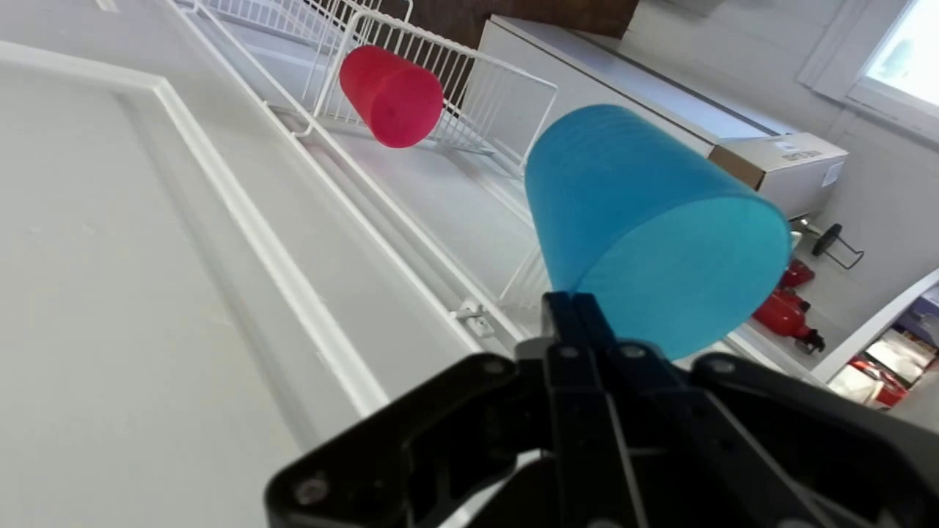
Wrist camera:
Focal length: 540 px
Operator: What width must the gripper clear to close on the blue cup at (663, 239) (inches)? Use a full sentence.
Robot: Measured across, the blue cup at (663, 239) comes to 2.2 inches.
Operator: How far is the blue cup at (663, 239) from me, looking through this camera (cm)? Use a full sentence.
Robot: In this image, the depth of the blue cup at (663, 239) is roughly 15.3 centimeters.
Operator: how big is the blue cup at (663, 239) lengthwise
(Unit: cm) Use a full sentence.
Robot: From one end to the other, the blue cup at (663, 239) is roughly 9.4 centimeters.
